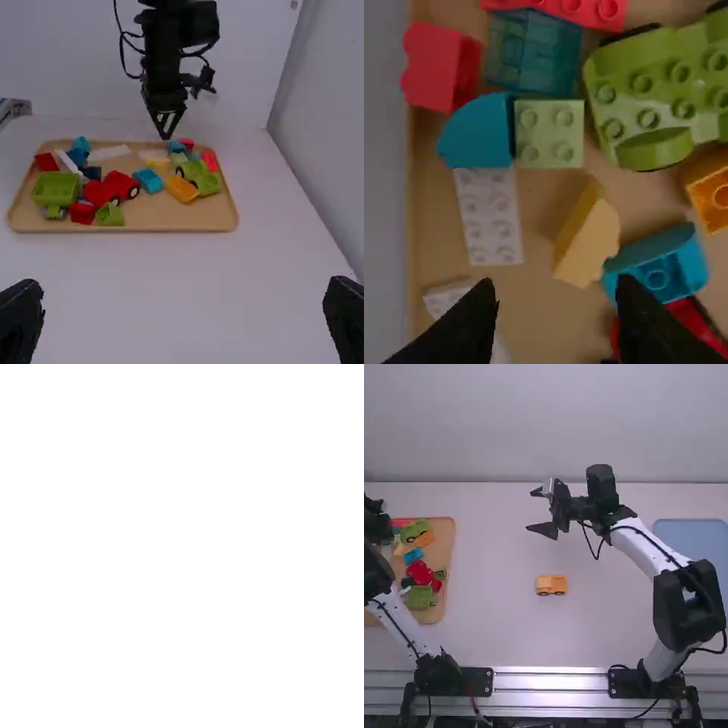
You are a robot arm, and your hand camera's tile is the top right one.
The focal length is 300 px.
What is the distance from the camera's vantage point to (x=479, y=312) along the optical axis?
7.5 cm

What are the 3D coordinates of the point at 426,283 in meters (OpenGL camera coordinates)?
(-0.077, -0.066, -0.193)

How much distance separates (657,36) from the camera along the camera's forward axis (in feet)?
0.39

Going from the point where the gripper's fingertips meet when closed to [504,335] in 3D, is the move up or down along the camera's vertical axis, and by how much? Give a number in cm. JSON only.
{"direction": "down", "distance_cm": 7.1}

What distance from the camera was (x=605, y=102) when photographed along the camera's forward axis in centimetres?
13.1

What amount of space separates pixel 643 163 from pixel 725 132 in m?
0.04

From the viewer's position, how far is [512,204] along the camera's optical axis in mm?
165

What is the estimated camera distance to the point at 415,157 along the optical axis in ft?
0.54

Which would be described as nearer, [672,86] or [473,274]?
[672,86]

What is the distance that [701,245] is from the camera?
0.579 ft

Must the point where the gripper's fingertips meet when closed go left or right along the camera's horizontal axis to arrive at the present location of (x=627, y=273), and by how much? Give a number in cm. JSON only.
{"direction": "right", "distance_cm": 4.1}

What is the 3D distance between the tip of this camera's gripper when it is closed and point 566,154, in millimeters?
69

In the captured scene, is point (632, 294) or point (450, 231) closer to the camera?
point (632, 294)

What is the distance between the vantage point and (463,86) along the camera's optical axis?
133 millimetres

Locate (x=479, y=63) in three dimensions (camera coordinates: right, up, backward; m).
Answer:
(-0.032, 0.056, -0.141)

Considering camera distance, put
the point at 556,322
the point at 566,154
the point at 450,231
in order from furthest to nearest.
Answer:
the point at 556,322, the point at 450,231, the point at 566,154

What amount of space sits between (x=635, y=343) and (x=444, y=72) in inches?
4.68

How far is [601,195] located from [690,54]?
2.82 inches

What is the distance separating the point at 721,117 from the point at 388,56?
16.5 centimetres

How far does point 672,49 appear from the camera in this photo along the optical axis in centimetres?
12.0

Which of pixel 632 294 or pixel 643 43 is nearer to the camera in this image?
pixel 632 294

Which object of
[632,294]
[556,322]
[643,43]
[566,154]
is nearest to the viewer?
[632,294]

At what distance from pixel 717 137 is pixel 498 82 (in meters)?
0.11

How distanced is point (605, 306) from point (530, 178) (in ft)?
0.33

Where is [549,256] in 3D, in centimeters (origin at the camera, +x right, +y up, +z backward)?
(0.2, -4.5, -18.2)

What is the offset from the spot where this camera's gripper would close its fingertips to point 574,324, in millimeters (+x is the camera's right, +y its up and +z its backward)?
(16, -62, -105)

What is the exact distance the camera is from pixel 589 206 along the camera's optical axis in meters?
0.14
